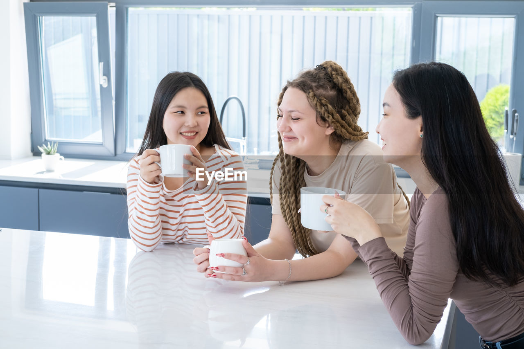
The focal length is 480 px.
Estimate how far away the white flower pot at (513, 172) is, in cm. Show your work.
Edges: (519, 153), (518, 193)
Real size ≈ 22.9 cm
Apparent size = sqrt((519 - 518)^2 + (193 - 153)^2) = 40 px
Depth = focal length * real size / apparent size = 480 * 22.9 / 40 = 274.8 cm
